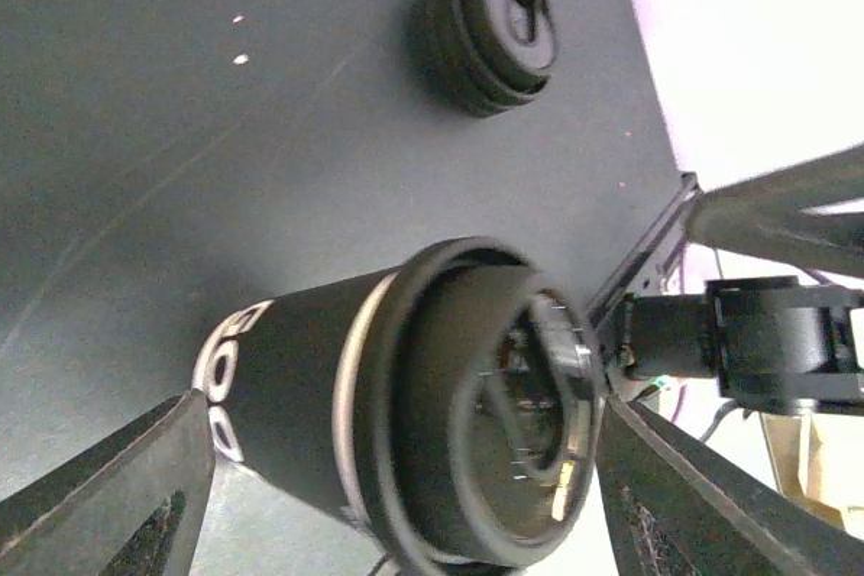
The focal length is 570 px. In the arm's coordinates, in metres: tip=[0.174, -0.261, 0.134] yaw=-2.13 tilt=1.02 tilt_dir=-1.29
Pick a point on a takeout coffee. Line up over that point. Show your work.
Takeout coffee: pixel (374, 418)
Where the gripper would land: (113, 399)
Offset right in the image ≈ 0.013 m
Offset up in the image ≈ 0.000 m
Image right, in the arm's axes = (cos(yaw), sin(yaw)) = (cos(-2.13), sin(-2.13)) = (-0.531, -0.848)
Image up, in the arm's axes = (-sin(yaw), cos(yaw)) = (0.848, -0.531)
Move = offset right × image right + offset up × image up = 0.013 × (-0.531, -0.848) + 0.000 × (0.848, -0.531) = (-0.007, -0.011) m
Target = tip + move = (0.174, -0.261) + (-0.007, -0.011) = (0.167, -0.272) m
Distance to move = √((-0.007)² + (-0.011)²) = 0.013 m
Lined up to begin with (within 0.02 m)? 0.013 < 0.02, so yes
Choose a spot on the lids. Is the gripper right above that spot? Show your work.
Lids: pixel (488, 34)
Where the gripper would land: (113, 399)
Offset right in the image ≈ 0.152 m
Offset up in the image ≈ 0.186 m
Image right, in the arm's axes = (cos(yaw), sin(yaw)) = (cos(-2.13), sin(-2.13)) = (-0.531, -0.848)
Image up, in the arm's axes = (-sin(yaw), cos(yaw)) = (0.848, -0.531)
Move = offset right × image right + offset up × image up = 0.152 × (-0.531, -0.848) + 0.186 × (0.848, -0.531) = (0.077, -0.228) m
Target = tip + move = (0.174, -0.261) + (0.077, -0.228) = (0.251, -0.489) m
Distance to move = √(0.077² + (-0.228)²) = 0.241 m
Lined up (within 0.02 m)? 0.241 ≥ 0.02, so no
